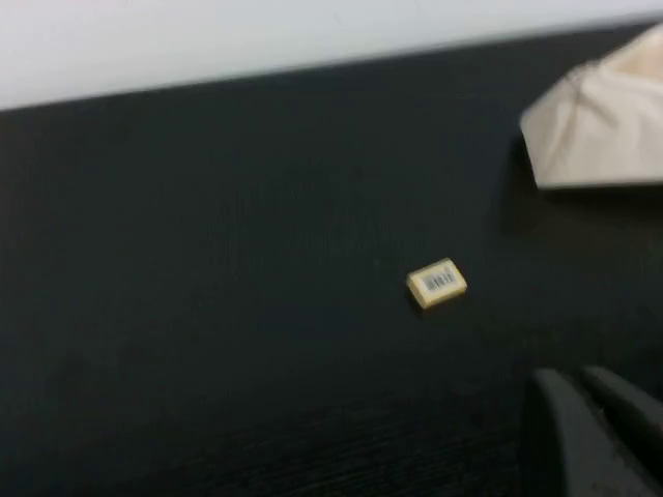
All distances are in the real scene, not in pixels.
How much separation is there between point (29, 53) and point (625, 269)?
1.591ft

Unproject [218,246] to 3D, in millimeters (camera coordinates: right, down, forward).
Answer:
(-80, -7, 457)

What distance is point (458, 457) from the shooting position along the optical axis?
0.384 meters

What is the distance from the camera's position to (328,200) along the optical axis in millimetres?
481

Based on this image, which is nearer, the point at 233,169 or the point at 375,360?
the point at 375,360

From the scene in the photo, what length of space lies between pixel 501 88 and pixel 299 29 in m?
0.184

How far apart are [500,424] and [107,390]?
249mm

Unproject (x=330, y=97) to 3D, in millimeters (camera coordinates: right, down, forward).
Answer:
(3, -137, 539)

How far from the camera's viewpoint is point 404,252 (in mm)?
460

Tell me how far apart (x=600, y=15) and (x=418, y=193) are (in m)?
0.296

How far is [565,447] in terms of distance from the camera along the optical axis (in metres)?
0.085

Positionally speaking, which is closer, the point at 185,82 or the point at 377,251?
the point at 377,251

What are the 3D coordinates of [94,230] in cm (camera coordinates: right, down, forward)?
(-17.0, -1.9, 46.0)

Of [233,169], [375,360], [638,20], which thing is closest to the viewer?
[375,360]

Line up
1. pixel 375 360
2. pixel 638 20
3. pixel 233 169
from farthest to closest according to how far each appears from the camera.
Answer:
pixel 638 20
pixel 233 169
pixel 375 360

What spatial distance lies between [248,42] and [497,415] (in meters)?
0.366

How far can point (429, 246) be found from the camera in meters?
0.462

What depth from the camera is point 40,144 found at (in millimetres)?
499

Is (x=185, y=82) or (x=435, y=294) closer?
(x=435, y=294)

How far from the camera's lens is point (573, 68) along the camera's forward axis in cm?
56.7

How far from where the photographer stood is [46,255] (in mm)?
447

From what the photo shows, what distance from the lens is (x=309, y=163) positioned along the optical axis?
0.500 metres

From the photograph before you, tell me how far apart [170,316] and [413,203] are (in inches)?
7.87
